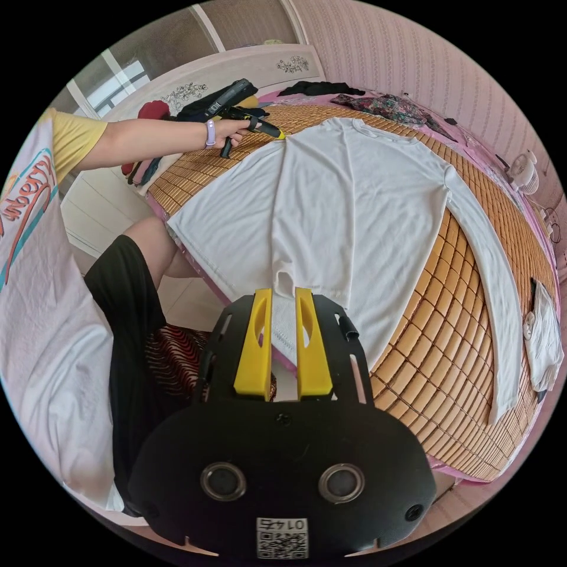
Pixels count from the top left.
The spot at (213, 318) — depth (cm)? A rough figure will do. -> About 91 centimetres.
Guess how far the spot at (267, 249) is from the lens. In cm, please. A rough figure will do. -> About 26 centimetres.
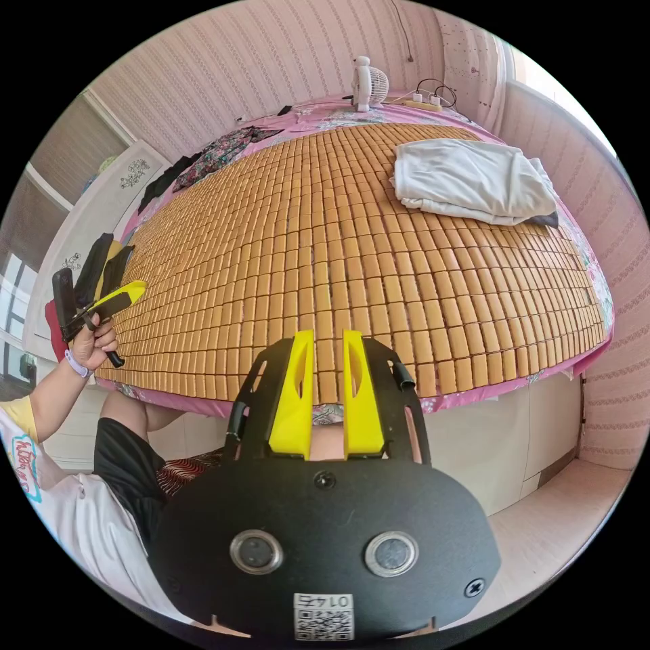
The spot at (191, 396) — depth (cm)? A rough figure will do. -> About 29 centimetres.
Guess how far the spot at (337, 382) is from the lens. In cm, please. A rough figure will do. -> About 24 centimetres.
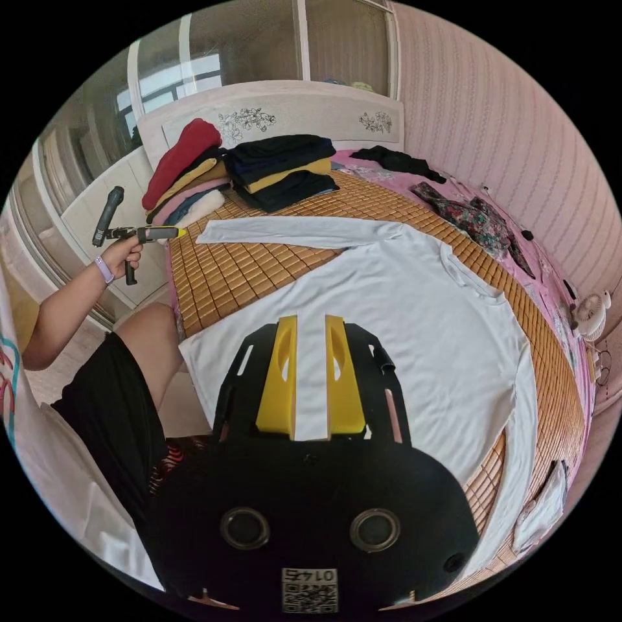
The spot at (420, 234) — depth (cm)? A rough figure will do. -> About 43 centimetres.
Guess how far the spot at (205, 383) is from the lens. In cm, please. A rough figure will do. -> About 26 centimetres.
